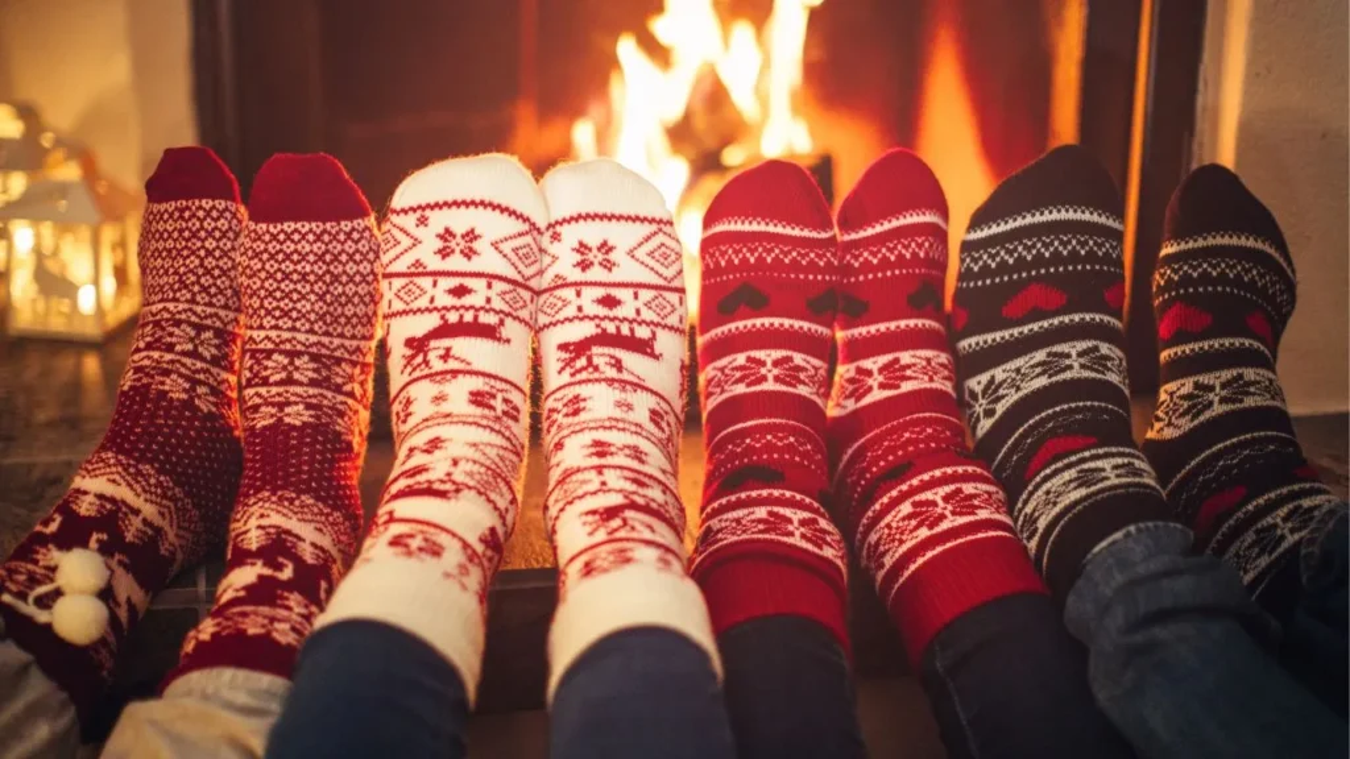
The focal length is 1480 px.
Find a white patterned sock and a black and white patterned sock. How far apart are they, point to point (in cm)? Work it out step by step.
White patterned sock: pixel (450, 402), depth ≈ 90.0 cm
Black and white patterned sock: pixel (1054, 361), depth ≈ 96.5 cm
Difference in the image plane ≈ 38.6 cm
Depth difference = 96.5 − 90.0 = 6.5 cm
Distance = √(difference in the image plane² + depth difference²) = √(38.6² + 6.5²) = 39.1 cm
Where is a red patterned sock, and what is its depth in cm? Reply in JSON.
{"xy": [295, 414], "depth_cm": 93.0}
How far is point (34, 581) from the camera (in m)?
0.78
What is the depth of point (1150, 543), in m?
0.76
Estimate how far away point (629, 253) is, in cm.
100.3
